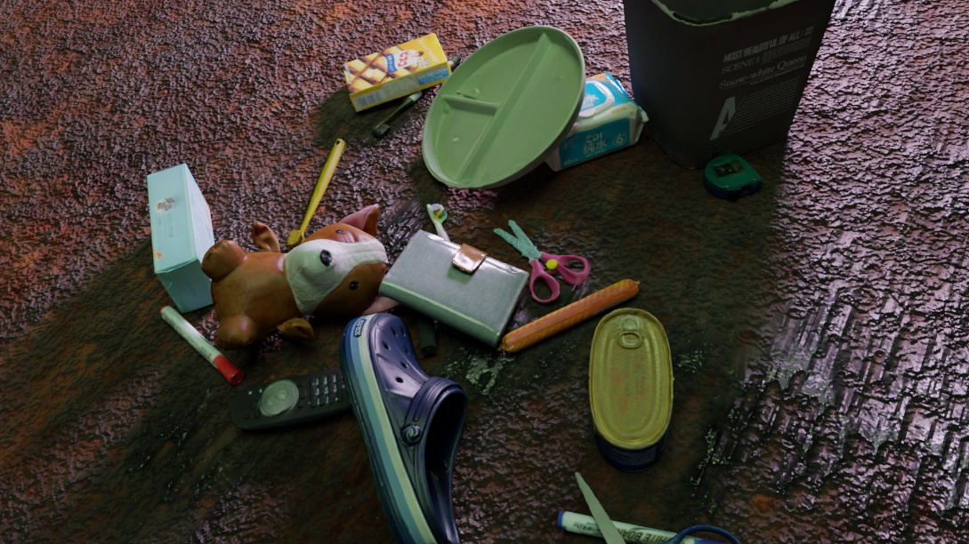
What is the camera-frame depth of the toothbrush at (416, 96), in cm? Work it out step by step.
Edges: (374, 136), (459, 55)
True size parallel to the image plane ≈ 15.9 cm
Size in the image = sqrt((459 - 374)^2 + (136 - 55)^2) = 117 px
Focal length ≈ 820 px
Distance = focal length * true size / size in the image = 820 * 15.9 / 117 = 111.4 cm
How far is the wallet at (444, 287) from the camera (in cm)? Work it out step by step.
Edges: (397, 257), (514, 311)
True size parallel to the image plane ≈ 13.1 cm
Size in the image = sqrt((514 - 397)^2 + (311 - 257)^2) = 129 px
Distance = focal length * true size / size in the image = 820 * 13.1 / 129 = 83.3 cm
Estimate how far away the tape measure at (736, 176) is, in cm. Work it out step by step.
Edges: (704, 179), (762, 179)
True size parallel to the image plane ≈ 6.5 cm
Size in the image = 762 - 704 = 58 px
Distance = focal length * true size / size in the image = 820 * 6.5 / 58 = 91.9 cm
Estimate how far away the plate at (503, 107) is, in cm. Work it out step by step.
Edges: (573, 39), (435, 178)
True size parallel to the image plane ≈ 23.6 cm
Size in the image = sqrt((573 - 435)^2 + (178 - 39)^2) = 196 px
Distance = focal length * true size / size in the image = 820 * 23.6 / 196 = 98.7 cm
